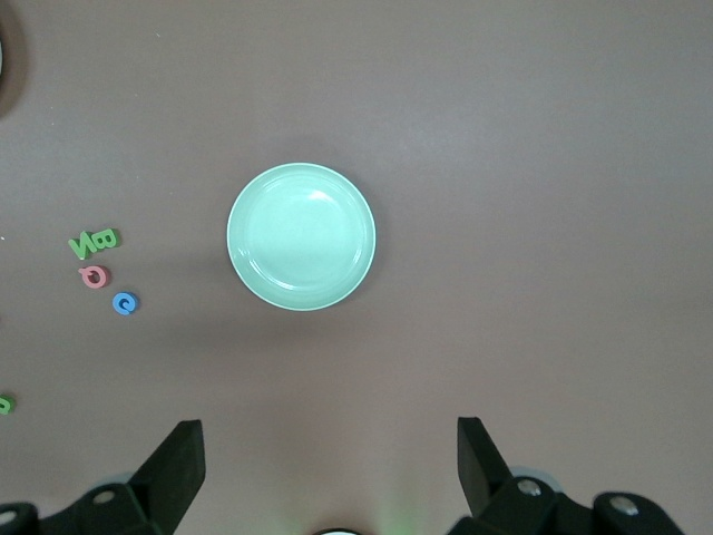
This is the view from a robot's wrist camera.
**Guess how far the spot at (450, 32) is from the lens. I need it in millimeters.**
554

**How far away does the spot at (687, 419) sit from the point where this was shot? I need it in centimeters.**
65.4

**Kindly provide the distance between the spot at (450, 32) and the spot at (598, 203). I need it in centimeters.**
30.6

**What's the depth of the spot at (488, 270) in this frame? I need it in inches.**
24.0

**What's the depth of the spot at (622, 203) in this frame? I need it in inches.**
23.4

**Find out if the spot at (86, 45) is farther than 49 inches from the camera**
no

